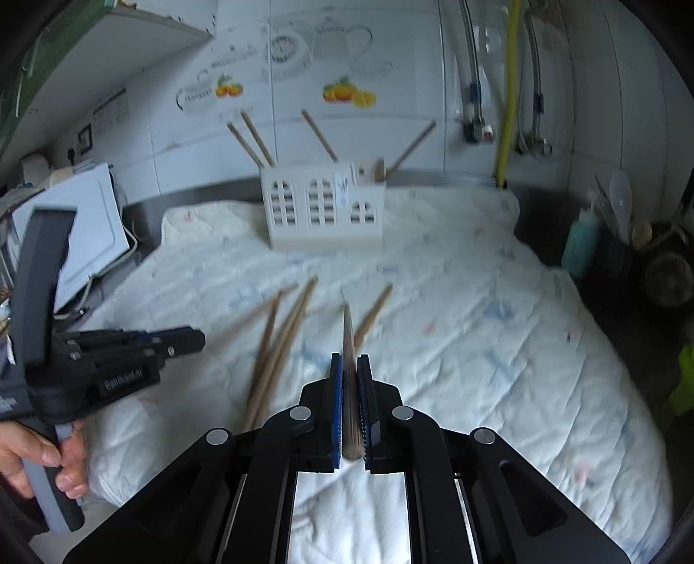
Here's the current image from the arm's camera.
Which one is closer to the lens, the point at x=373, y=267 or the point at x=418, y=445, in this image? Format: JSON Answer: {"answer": "point at x=418, y=445"}
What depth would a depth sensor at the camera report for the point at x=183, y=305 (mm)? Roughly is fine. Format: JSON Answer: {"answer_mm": 315}
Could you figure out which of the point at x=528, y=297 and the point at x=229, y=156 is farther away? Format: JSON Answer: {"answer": "point at x=229, y=156"}
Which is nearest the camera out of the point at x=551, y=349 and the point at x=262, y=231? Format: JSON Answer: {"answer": "point at x=551, y=349"}
